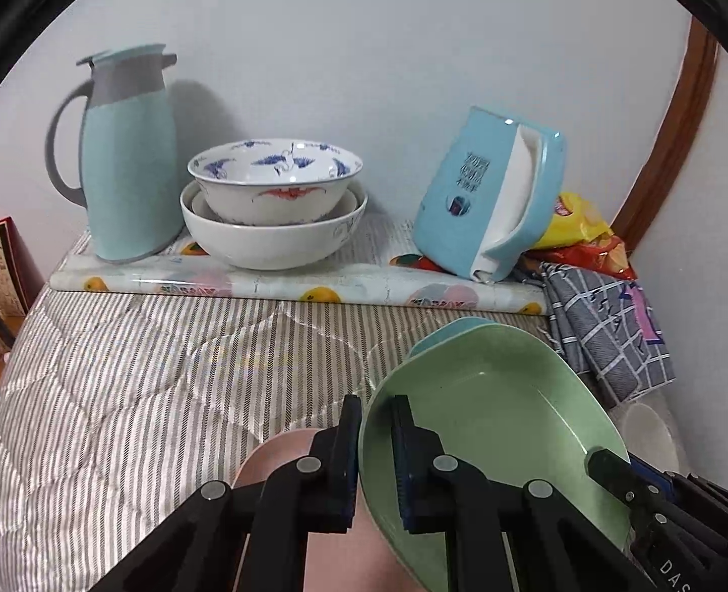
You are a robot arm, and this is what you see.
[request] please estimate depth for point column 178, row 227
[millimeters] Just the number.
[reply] 324
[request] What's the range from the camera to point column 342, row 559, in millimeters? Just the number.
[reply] 139
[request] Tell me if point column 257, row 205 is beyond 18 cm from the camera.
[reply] yep
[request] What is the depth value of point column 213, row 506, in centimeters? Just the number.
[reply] 5.7
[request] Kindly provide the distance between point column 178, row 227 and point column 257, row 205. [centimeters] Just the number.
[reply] 16.2
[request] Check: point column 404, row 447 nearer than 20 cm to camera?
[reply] yep
